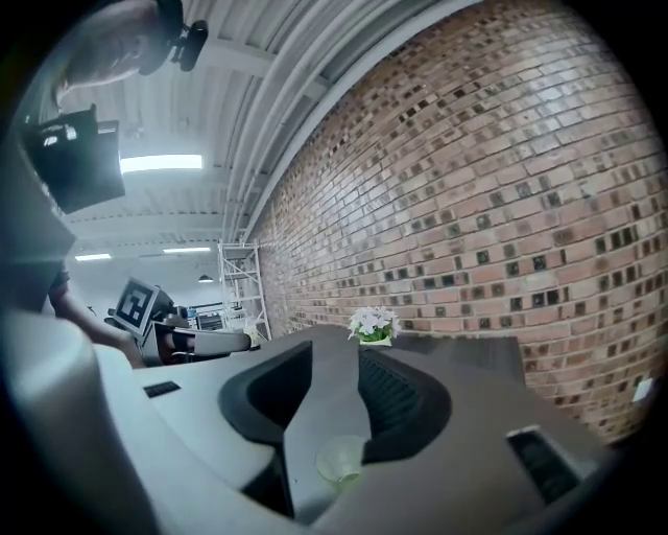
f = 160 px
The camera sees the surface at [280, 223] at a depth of 171.0 cm.
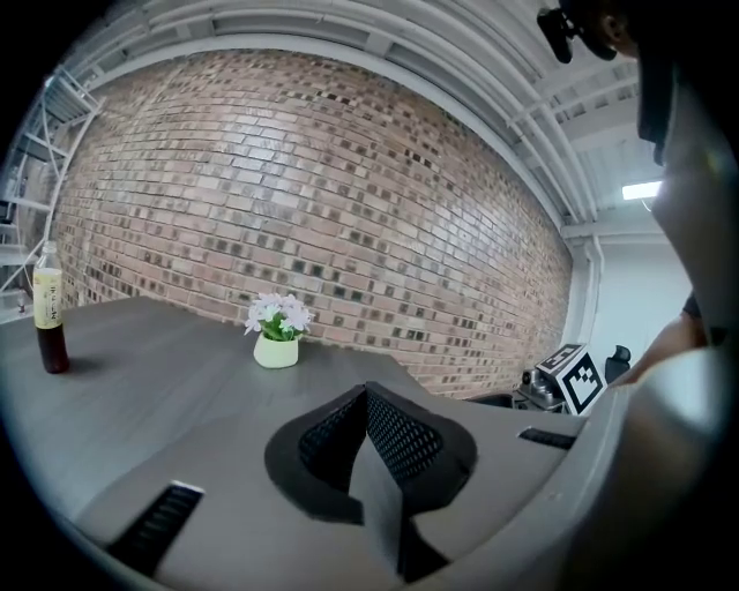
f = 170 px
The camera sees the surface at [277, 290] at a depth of 64.2 cm.
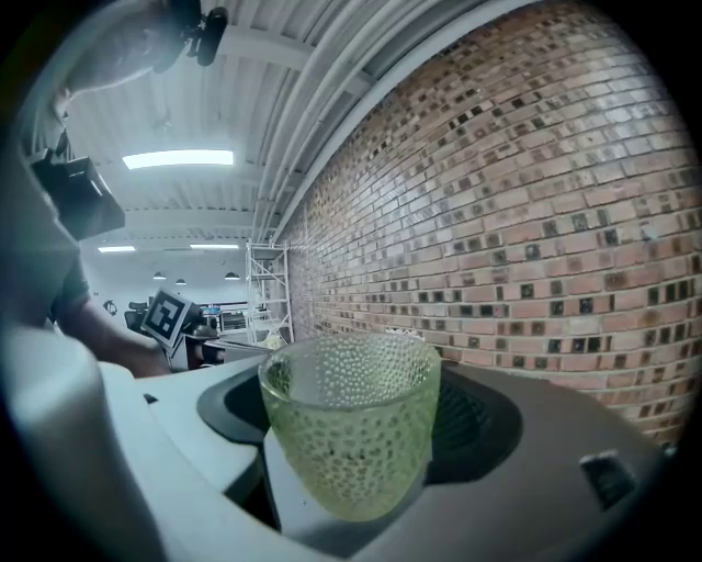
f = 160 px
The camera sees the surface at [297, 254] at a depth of 216.4 cm.
